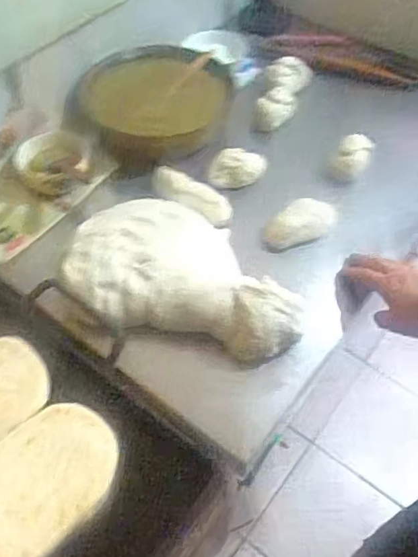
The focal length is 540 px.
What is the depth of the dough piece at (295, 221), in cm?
80.9
